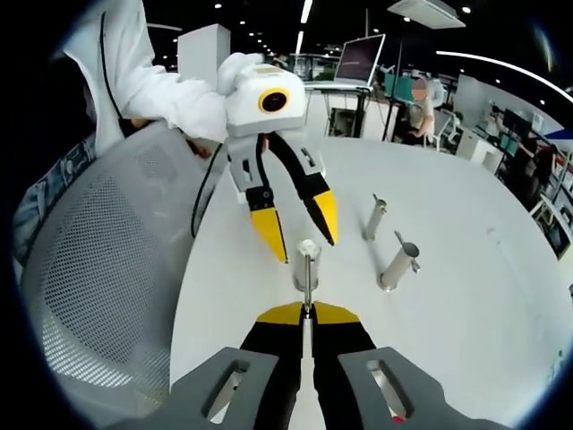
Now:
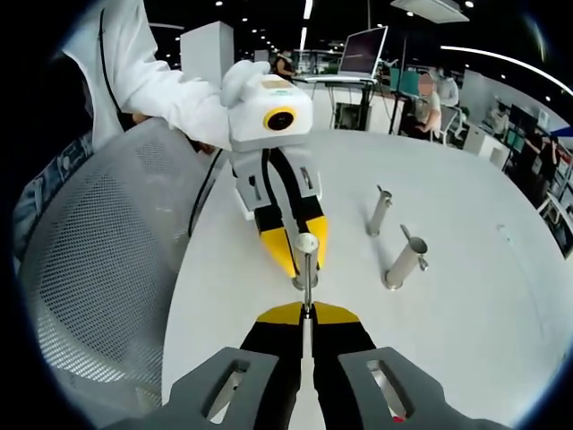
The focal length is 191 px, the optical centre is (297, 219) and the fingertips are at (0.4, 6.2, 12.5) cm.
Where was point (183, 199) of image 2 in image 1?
[185, 204]
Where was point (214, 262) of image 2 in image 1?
[218, 267]
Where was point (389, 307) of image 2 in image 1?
[384, 308]
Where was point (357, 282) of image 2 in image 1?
[355, 284]
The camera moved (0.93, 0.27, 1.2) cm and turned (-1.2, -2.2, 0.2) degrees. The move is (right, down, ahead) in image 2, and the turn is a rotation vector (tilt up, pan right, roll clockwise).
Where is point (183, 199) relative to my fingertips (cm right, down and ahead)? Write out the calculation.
Match in image 1: (185, 204)
Lens distortion: large, but it mostly cancels out here
With the camera's turn undone = (185, 204) rotated by (1.2, 2.2, -0.2) degrees = (194, 201)
Shift in x = 194 − 183 = 11 px
Pixels from centre = 194 − 297 = -103 px
Depth = (focal length × move right − pixels from centre × move ahead) / shift = (191 × 0.93 − (-103) × 1.2) / 11 = (177.63 − (-123.6)) / 11 = 301.23 / 11 = 27.4 cm
Right of the camera ≈ -18.6 cm
Down from the camera ≈ -3.3 cm
Offset = (right, down, depth) − fingertips = (-18.6, -3.3, 27.4) − (0.4, 6.2, 12.5) = (-19.0, -9.5, 14.9) cm
If I closed now, would that point be between the fingertips? no
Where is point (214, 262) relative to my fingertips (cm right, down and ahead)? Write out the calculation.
Match in image 1: (218, 267)
Lens distortion: small
With the camera's turn undone = (218, 267) rotated by (1.2, 2.2, -0.2) degrees = (227, 262)
Shift in x = 227 − 214 = 13 px
Pixels from centre = 227 − 297 = -70 px
Depth = (focal length × move right − pixels from centre × move ahead) / shift = (191 × 0.93 − (-70) × 1.2) / 13 = (177.63 − (-84)) / 13 = 261.63 / 13 = 20.1 cm
Right of the camera ≈ -9.6 cm
Down from the camera ≈ 5.0 cm
Offset = (right, down, depth) − fingertips = (-9.6, 5.0, 20.1) − (0.4, 6.2, 12.5) = (-10.0, -1.2, 7.6) cm
If I closed now, would that point be between the fingertips? no
